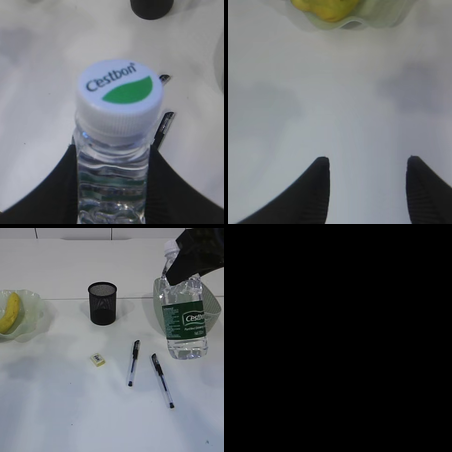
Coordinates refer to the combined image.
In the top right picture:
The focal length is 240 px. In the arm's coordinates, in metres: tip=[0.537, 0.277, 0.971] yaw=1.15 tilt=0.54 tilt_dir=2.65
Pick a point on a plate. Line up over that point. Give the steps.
Plate: pixel (378, 17)
Spot straight below the gripper: (359, 161)
Error right in the image ≈ 0.025 m
Error up in the image ≈ 0.196 m
Image right, in the arm's axes = (cos(yaw), sin(yaw)) = (cos(1.15), sin(1.15)) = (0.408, 0.913)
Image up, in the arm's axes = (-sin(yaw), cos(yaw)) = (-0.913, 0.408)
Move = error right × image right + error up × image up = 0.025 × (0.408, 0.913) + 0.196 × (-0.913, 0.408) = (-0.169, 0.103) m
Target = tip + move = (0.537, 0.277) + (-0.169, 0.103) = (0.368, 0.380) m
Length of the move = √((-0.169)² + 0.103²) = 0.198 m
Lined up before the move (within 0.02 m)? 0.198 ≥ 0.02, so no
